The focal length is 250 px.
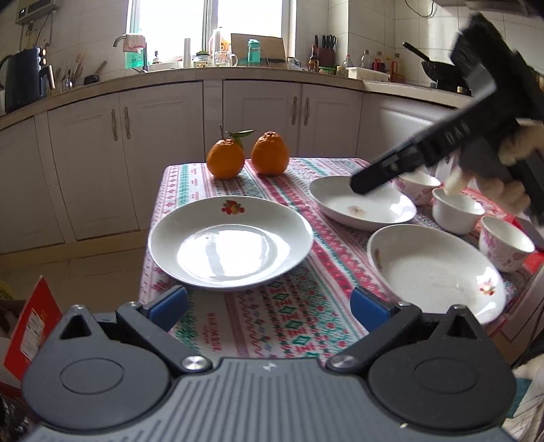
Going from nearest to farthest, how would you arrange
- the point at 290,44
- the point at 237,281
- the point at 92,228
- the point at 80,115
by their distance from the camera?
1. the point at 237,281
2. the point at 80,115
3. the point at 92,228
4. the point at 290,44

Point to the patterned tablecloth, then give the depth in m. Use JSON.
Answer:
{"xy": [272, 323], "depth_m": 0.209}

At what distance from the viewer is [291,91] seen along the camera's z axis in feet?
3.525

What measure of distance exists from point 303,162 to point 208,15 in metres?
1.394

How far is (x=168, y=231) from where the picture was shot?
0.929 ft

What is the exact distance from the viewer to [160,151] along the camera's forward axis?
3.330 feet

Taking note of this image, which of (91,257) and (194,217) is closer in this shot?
(194,217)

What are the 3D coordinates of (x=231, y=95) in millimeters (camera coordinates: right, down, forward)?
(-166, -587, 1000)

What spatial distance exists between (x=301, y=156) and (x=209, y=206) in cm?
101.6

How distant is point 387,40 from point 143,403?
2.015m

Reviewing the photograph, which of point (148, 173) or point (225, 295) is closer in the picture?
point (225, 295)

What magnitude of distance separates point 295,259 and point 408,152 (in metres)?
0.152

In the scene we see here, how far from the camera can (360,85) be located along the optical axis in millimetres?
1112

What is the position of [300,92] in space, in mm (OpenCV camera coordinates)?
(151, -654, 1086)

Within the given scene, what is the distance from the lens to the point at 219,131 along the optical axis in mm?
1067

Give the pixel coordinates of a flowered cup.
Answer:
(507, 241)

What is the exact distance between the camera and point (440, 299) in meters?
0.223

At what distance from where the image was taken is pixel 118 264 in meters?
1.087

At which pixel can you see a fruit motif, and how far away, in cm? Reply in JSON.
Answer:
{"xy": [232, 208], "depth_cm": 35.0}

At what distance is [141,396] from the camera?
4.3 cm
